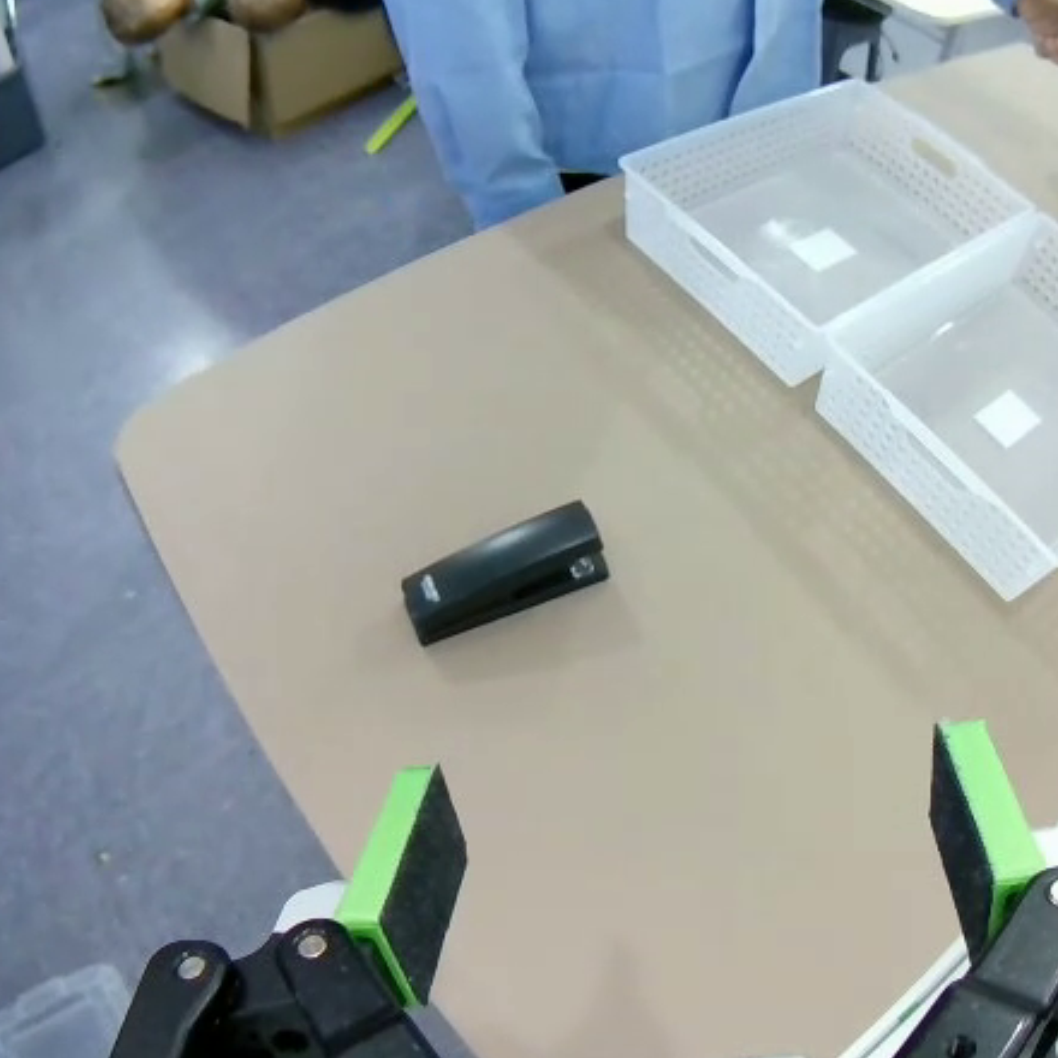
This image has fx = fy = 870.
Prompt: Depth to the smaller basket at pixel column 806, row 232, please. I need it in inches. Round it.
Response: 28 in.

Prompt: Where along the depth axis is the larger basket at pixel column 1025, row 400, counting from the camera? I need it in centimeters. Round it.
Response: 64 cm.

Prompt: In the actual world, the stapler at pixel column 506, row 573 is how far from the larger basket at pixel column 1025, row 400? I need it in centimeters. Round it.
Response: 43 cm.

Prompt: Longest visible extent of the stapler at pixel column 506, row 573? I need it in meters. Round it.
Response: 0.11 m.

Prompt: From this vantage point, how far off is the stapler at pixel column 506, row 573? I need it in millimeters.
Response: 476 mm.

